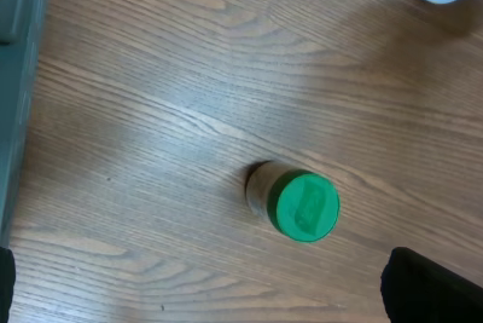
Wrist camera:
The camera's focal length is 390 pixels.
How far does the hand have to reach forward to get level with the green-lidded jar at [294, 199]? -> 22.4 cm
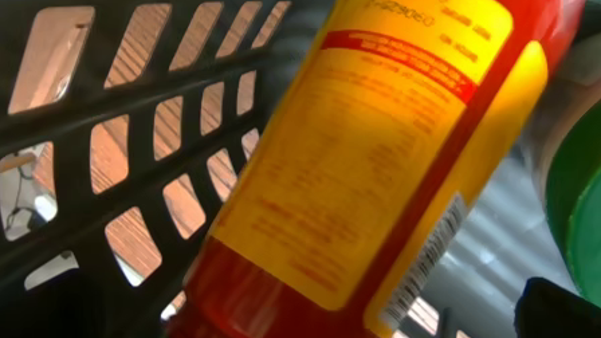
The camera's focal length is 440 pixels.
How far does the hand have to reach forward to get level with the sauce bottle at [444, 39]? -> 1.1 cm
